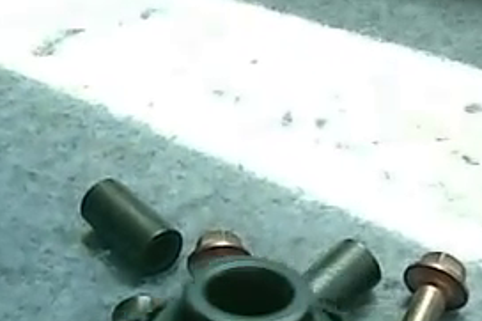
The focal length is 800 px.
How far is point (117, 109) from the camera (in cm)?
32.5
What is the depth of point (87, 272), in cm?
26.2
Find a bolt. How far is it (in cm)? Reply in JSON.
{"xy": [217, 242], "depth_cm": 25.0}
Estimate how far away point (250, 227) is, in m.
0.275
